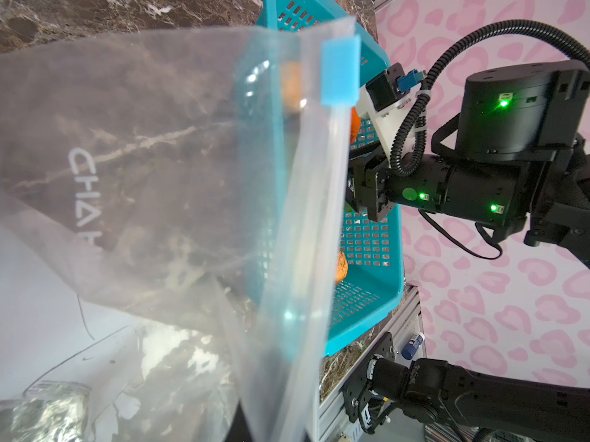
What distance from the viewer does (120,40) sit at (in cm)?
21.3

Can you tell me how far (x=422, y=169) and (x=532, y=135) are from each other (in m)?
0.080

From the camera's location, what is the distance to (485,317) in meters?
0.694

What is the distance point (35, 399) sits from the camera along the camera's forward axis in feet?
0.512

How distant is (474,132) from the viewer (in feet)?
0.758

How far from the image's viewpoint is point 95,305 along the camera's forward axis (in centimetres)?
18.5

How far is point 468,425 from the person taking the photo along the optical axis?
0.390 m

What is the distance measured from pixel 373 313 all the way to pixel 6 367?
1.197 ft

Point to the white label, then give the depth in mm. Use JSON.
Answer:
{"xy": [17, 306], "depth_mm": 149}

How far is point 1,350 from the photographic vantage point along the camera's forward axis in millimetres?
142

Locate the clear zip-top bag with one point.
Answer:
[150, 153]

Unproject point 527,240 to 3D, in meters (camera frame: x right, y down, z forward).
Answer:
(0.193, 0.015, 0.233)

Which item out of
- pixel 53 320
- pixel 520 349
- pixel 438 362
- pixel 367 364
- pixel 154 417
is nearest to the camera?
pixel 53 320

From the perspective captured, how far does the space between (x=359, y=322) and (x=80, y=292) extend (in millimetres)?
299

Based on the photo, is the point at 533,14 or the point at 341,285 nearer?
the point at 341,285

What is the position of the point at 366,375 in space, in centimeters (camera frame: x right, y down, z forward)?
(13.6, 28.3, 50.7)

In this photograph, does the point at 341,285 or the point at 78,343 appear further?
the point at 341,285

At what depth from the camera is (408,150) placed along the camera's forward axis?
0.926 feet

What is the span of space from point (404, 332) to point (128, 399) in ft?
2.420
